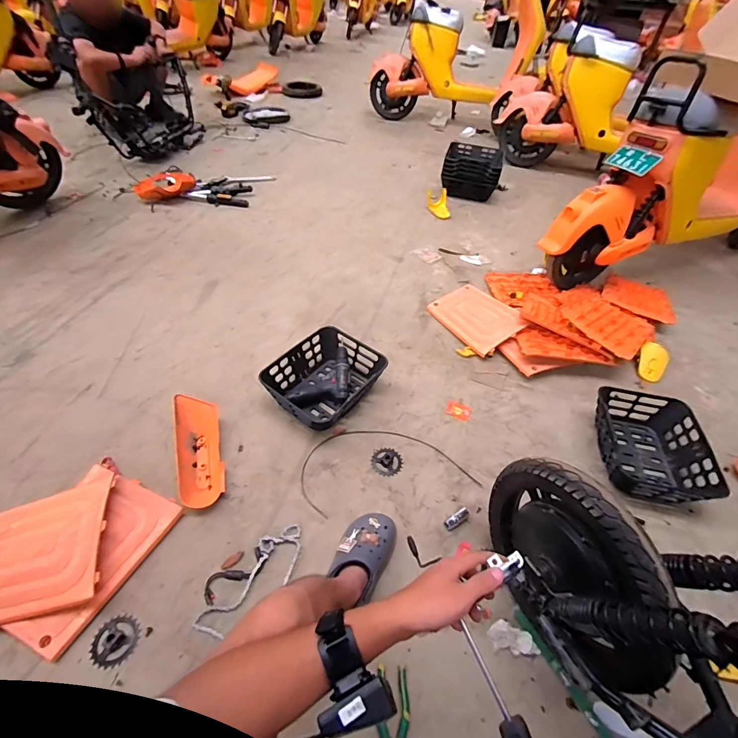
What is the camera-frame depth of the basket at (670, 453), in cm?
111.5
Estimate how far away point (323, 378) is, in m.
1.139
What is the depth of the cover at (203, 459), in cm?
104.0
